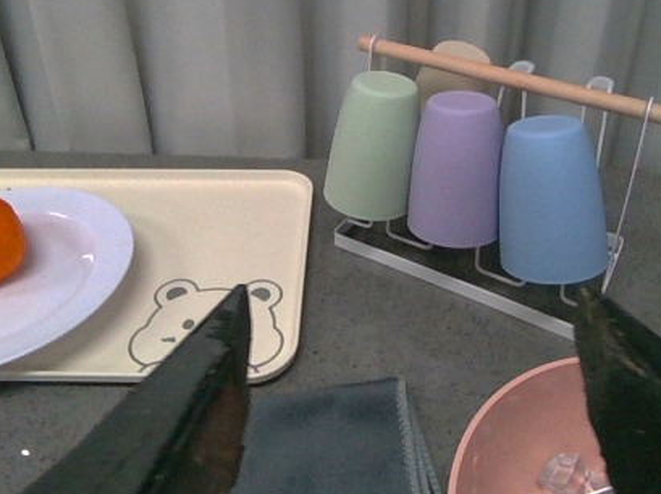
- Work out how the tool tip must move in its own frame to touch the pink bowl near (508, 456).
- right by 8 cm, down by 24 cm, forward by 14 cm
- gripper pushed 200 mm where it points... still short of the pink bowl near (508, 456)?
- no
